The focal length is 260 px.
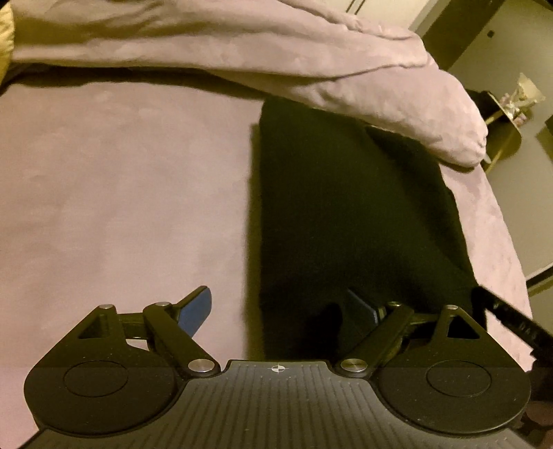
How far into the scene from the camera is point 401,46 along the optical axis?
0.526 m

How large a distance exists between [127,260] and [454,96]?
67.9cm

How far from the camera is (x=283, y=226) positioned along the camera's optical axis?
8.11 inches

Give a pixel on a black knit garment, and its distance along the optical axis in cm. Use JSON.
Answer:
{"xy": [346, 214], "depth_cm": 20.6}

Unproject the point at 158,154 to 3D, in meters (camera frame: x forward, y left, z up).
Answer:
(0.259, 0.137, 0.084)

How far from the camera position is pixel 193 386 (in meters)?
0.052

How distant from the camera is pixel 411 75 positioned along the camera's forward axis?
16.42 inches

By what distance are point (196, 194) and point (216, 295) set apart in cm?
10.6

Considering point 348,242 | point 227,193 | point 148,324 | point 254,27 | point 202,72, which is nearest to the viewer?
point 148,324

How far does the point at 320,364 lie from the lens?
63 mm

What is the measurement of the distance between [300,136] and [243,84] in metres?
0.172

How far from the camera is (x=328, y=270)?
180 millimetres

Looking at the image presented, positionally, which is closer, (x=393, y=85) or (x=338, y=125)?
(x=338, y=125)

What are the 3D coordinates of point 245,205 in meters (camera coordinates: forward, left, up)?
(0.263, 0.035, 0.023)

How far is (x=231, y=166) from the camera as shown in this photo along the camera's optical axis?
28.5 centimetres

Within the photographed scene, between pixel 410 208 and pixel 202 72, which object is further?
pixel 202 72

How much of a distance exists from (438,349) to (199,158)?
28.2 cm

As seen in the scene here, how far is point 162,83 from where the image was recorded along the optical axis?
12.62 inches
